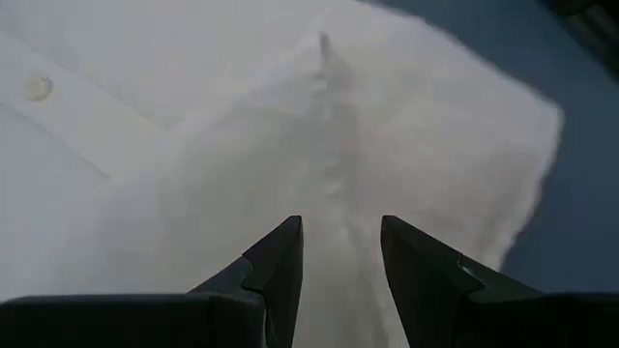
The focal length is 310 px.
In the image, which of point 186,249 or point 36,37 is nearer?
point 186,249

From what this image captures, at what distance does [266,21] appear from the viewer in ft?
0.694

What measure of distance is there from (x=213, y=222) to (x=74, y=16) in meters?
0.202

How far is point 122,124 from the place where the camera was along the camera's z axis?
19.6 cm

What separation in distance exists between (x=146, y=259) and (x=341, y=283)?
0.104 m

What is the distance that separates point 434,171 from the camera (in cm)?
16.3

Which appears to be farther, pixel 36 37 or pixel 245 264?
pixel 36 37

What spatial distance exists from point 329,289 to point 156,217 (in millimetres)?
103

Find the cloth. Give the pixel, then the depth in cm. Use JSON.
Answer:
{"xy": [333, 145], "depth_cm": 17.4}

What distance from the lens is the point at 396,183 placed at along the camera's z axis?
0.164m

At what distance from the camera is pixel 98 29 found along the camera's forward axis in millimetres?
226

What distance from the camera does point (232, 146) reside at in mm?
182

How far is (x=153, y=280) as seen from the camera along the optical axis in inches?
6.36

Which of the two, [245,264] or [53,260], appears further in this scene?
[53,260]

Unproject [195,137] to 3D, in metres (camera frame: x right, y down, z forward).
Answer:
(-0.070, -0.024, 0.187)

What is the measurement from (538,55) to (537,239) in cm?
10.9

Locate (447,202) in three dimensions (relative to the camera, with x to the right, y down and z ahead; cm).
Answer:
(6.8, 1.3, 15.7)

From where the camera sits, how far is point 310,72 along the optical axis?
0.616 ft
